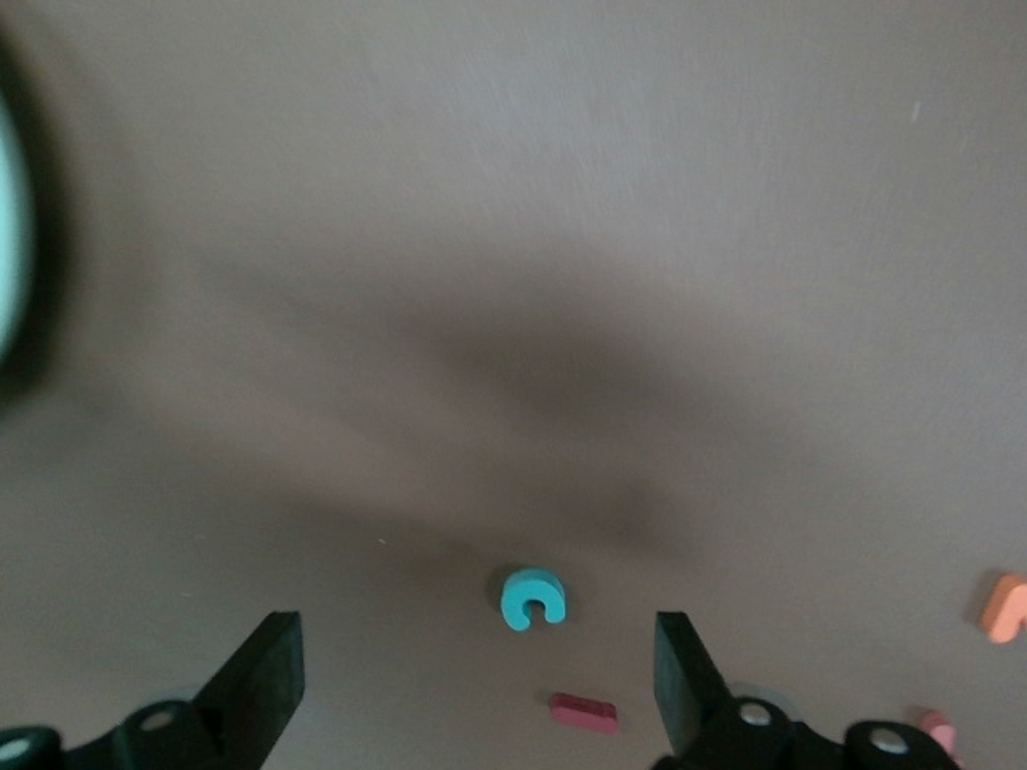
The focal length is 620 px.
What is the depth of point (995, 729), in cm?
25.7
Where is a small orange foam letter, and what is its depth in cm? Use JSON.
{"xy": [1003, 616], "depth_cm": 23.6}
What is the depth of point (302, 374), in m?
0.231
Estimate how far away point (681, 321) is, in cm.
21.8
